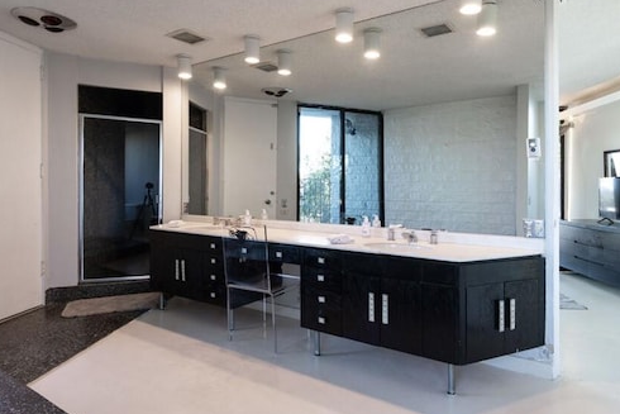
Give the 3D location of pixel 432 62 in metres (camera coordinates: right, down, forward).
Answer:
(0.97, -1.14, 3.25)

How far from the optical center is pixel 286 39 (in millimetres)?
3759

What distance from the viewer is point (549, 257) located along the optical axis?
2.54m

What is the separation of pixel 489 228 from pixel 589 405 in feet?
3.91

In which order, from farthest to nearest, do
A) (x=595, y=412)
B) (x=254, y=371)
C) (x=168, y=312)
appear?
1. (x=168, y=312)
2. (x=254, y=371)
3. (x=595, y=412)

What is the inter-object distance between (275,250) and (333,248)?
0.59 m

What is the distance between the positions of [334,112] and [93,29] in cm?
218

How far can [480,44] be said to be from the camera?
9.67ft

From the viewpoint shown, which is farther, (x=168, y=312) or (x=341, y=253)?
(x=168, y=312)

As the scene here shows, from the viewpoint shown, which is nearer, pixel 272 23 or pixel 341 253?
pixel 341 253

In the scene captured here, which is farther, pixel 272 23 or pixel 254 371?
pixel 272 23

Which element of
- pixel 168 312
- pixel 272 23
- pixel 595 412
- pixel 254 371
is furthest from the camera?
pixel 168 312

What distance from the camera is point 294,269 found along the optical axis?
3745 mm

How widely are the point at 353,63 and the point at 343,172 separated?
0.93 meters

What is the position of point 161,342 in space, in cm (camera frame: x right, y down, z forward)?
(-119, 109, 335)

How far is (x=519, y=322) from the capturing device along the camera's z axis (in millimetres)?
2421

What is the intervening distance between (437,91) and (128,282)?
381 centimetres

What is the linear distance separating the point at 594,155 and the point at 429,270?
4912mm

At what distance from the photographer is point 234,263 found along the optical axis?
3444 mm

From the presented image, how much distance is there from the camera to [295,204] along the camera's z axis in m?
4.00

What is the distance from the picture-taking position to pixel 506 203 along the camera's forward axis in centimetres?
284

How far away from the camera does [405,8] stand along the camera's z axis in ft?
10.00

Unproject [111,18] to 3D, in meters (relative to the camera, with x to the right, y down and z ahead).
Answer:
(-1.57, -1.50, 3.41)
